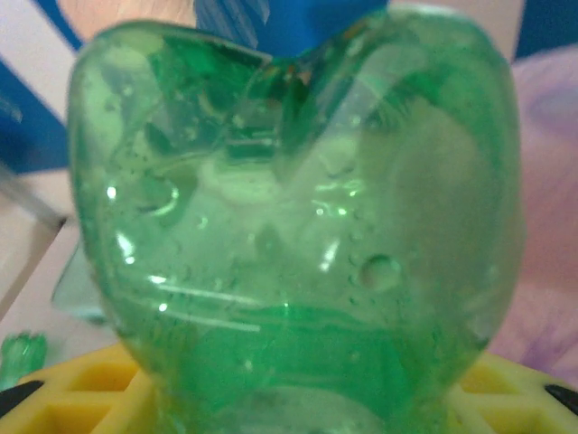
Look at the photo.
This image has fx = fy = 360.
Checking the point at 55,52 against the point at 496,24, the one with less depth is the point at 496,24.
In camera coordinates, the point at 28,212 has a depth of 80.4 centimeters.
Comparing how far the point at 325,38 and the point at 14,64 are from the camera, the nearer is the point at 325,38.
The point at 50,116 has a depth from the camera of 59.0 centimeters.
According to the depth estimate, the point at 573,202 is 29.5 centimeters from the camera.
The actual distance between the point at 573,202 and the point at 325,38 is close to 29.8 centimeters.
